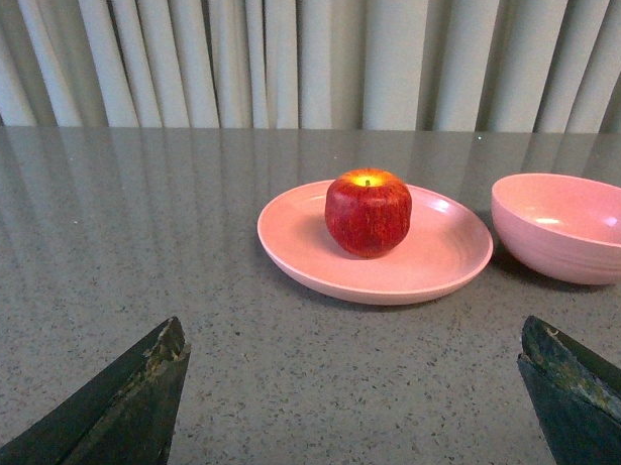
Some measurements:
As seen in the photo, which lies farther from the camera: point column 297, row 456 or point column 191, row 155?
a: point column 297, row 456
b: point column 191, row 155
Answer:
b
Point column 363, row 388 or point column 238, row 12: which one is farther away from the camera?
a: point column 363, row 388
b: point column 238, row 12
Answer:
b
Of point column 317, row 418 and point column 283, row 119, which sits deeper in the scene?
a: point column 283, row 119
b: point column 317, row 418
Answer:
a
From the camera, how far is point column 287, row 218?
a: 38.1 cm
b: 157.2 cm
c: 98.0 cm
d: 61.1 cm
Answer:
a
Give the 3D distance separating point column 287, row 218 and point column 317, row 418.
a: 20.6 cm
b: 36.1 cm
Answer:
a
